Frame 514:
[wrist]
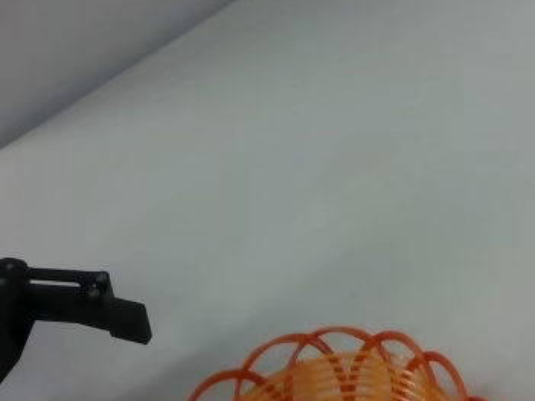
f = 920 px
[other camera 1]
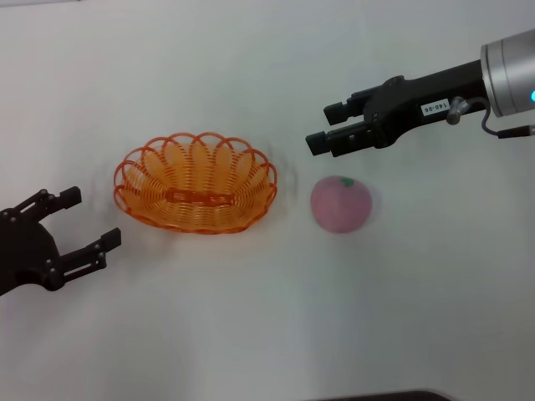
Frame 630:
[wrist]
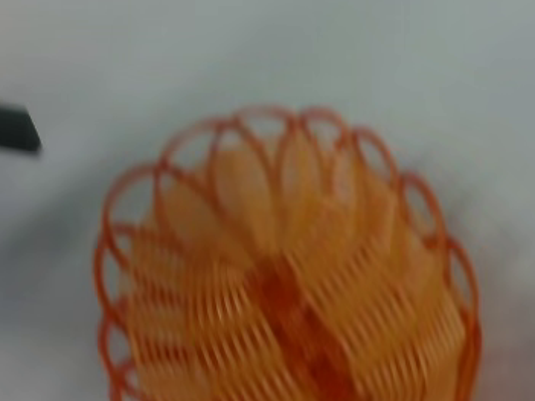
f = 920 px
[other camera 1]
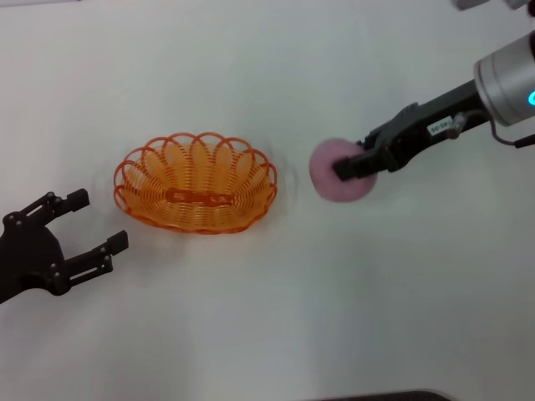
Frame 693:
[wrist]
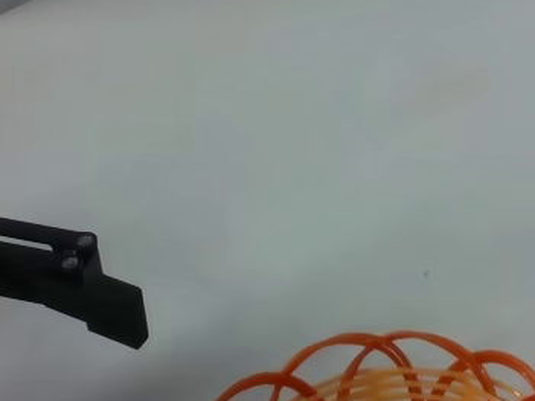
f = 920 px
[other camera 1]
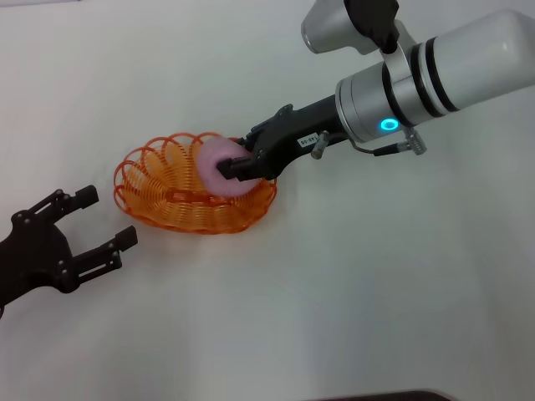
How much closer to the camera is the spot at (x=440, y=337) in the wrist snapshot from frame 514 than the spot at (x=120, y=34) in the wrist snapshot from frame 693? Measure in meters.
0.173 metres
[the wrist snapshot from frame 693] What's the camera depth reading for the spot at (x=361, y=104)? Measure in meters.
0.450 metres
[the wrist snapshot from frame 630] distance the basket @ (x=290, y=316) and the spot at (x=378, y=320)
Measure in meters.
0.036 metres
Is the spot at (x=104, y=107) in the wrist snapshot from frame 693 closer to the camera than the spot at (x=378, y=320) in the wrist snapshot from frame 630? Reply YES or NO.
NO
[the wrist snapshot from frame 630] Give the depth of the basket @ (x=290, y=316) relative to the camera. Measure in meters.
0.337 metres
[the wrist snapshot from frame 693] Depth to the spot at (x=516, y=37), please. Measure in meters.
0.453 metres
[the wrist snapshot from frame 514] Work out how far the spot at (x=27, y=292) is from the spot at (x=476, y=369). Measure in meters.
0.191 metres
